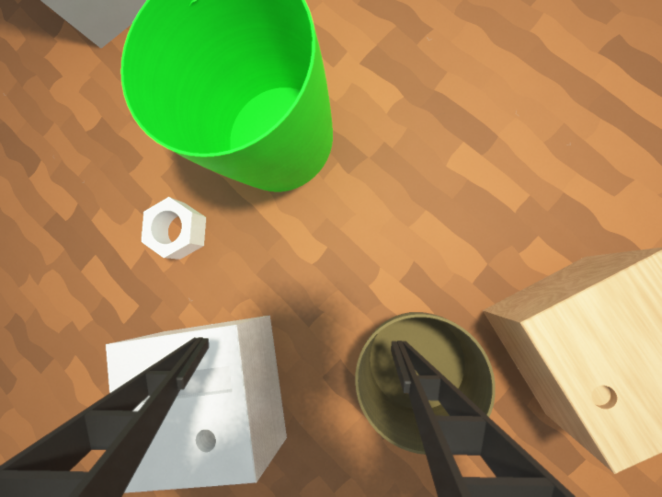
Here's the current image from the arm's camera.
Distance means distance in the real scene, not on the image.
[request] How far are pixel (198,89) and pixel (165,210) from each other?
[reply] around 0.073 meters
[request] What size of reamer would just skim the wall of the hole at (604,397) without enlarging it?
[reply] around 0.009 meters
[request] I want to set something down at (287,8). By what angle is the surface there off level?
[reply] around 87 degrees
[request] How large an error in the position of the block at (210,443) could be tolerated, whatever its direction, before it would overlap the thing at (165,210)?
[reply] around 0.044 meters
